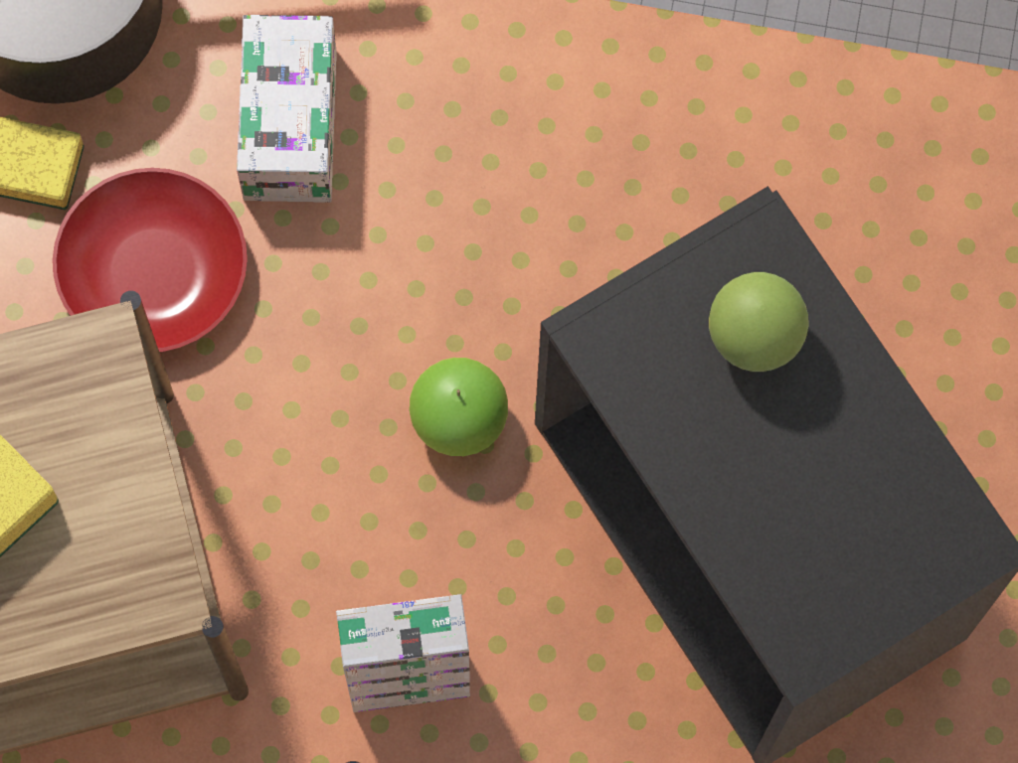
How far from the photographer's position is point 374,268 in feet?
8.09

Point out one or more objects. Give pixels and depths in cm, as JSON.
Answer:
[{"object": "box", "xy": [405, 653], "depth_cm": 219.7}, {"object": "bowl", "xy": [153, 251], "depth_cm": 246.3}]

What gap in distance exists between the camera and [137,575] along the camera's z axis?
2.15 metres

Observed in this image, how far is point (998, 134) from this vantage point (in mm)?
2499

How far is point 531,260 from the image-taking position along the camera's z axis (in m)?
2.47

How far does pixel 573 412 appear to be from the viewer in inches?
95.34

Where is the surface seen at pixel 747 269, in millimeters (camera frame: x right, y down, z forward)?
(163, -77, 2185)

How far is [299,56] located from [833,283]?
19.42 inches

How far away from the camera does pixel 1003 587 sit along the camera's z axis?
2201 mm

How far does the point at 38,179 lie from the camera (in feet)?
8.05

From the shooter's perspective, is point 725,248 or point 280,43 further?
point 280,43

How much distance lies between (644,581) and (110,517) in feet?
1.44

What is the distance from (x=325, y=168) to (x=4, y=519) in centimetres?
43.2

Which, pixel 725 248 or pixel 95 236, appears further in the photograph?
pixel 95 236

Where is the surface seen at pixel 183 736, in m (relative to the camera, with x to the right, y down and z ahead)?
(-0.241, 0.264, 2.365)

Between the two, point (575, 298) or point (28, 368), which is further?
point (575, 298)

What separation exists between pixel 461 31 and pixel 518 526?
1.324 ft

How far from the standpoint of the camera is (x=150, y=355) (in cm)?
230.7
